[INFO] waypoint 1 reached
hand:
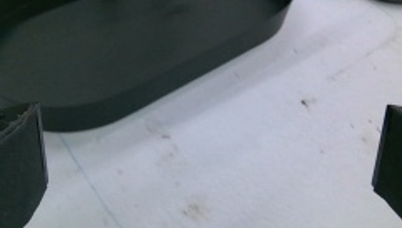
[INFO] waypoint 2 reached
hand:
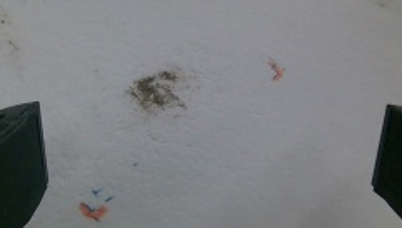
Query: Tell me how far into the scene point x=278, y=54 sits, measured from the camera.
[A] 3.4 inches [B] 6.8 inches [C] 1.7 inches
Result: [B]
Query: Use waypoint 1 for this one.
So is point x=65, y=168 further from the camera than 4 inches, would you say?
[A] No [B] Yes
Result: [B]
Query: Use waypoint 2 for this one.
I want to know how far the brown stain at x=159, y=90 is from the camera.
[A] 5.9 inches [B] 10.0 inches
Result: [A]
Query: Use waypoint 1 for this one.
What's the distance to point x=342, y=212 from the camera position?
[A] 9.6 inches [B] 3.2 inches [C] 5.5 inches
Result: [A]
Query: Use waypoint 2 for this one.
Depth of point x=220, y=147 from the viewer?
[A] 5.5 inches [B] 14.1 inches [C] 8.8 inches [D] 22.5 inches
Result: [A]
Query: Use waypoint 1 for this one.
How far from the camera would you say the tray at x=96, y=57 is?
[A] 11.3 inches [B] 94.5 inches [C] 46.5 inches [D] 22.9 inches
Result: [A]
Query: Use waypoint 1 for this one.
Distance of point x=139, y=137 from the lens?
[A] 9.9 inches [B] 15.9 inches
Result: [A]
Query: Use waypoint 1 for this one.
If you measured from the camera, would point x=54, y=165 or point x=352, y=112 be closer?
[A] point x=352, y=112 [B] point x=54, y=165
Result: [B]
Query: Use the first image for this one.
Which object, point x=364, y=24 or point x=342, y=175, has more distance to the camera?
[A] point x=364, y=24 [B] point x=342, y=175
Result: [A]
